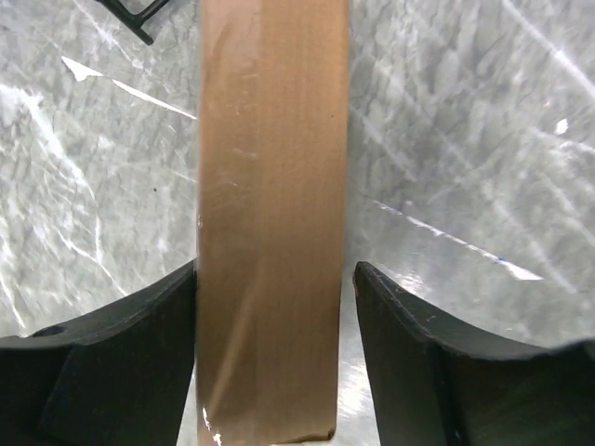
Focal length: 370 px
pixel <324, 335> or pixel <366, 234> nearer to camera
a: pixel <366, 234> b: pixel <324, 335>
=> b
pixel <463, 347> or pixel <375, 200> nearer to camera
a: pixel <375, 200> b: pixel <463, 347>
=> b
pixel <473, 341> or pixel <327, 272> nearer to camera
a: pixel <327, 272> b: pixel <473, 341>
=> b
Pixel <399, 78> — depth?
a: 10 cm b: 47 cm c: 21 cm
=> c
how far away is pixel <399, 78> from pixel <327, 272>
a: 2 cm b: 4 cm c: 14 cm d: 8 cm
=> c
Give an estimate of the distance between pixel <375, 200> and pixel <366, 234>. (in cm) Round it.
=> 2 cm
